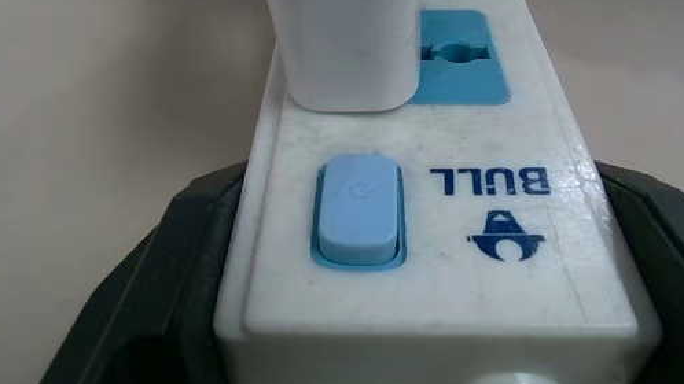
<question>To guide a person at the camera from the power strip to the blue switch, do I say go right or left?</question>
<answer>left</answer>
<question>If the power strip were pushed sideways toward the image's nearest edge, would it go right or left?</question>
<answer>right</answer>
